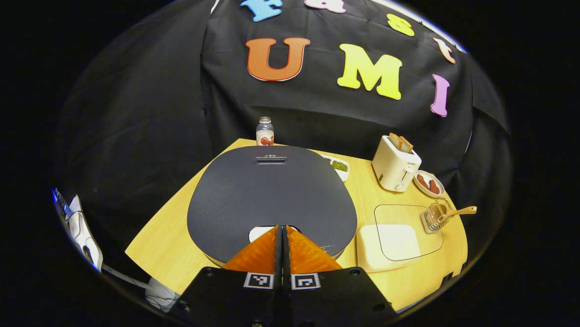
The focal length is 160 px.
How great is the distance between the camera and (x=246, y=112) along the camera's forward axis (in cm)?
74.0

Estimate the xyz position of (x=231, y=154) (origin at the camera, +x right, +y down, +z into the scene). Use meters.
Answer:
(-0.093, -0.016, 0.235)

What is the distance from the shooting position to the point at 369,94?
0.616 metres

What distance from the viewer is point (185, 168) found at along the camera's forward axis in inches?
29.08

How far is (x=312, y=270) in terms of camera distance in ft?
0.233

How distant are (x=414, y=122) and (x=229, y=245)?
962 millimetres

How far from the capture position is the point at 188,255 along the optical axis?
8.86 inches

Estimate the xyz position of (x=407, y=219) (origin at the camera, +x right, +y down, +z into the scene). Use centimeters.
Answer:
(36.6, 19.3, 34.7)

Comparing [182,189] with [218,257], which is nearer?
[218,257]

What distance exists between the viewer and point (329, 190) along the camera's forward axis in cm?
18.7

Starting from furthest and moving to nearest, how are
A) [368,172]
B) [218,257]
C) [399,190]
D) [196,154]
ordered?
1. [196,154]
2. [368,172]
3. [399,190]
4. [218,257]

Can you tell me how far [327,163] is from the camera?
0.240m

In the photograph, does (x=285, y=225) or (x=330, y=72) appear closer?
(x=285, y=225)

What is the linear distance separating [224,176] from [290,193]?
0.298ft

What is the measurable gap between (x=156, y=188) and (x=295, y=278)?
2.901ft

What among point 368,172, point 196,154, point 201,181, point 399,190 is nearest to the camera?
point 201,181

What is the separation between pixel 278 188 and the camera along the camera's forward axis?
0.184m

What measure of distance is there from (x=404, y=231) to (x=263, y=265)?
400mm

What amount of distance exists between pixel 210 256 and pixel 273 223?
7.3cm

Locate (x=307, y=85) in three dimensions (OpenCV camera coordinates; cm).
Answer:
(8.4, -41.5, 64.2)

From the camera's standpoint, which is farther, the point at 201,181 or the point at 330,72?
the point at 330,72

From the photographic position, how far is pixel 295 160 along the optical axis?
238 mm

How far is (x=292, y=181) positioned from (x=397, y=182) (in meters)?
0.454
